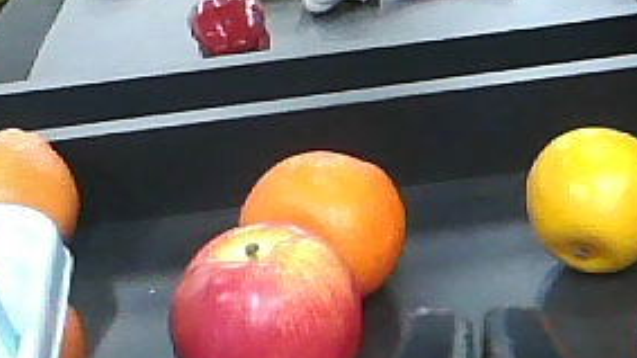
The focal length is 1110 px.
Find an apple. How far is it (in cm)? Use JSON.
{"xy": [264, 318], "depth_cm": 52.9}
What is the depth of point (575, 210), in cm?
61.8
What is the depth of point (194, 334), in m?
0.534
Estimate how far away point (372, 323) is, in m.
0.639
